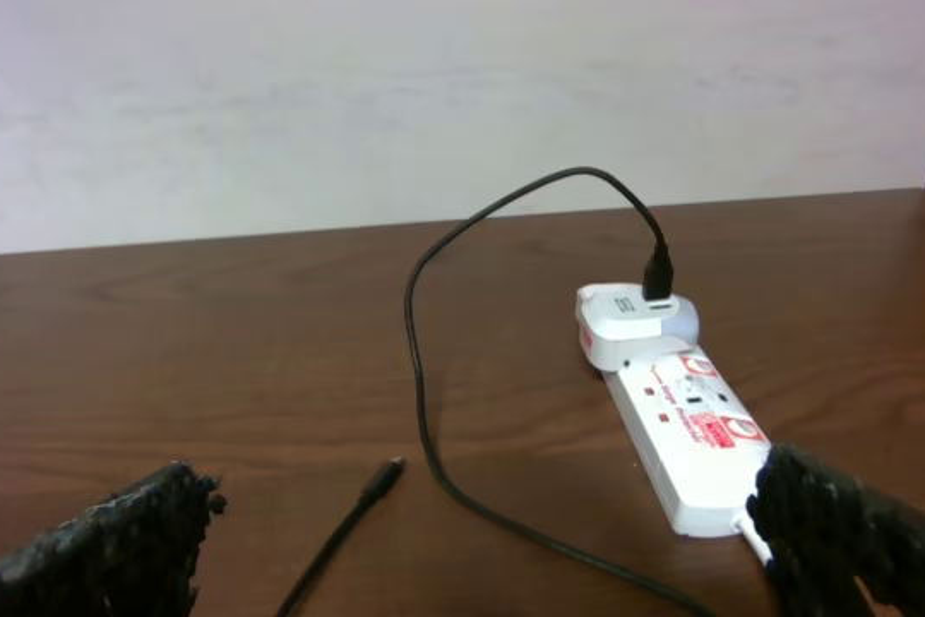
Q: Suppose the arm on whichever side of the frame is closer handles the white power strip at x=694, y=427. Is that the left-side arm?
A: No
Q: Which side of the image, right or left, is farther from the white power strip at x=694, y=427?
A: Left
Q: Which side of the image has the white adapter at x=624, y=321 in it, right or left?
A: Right
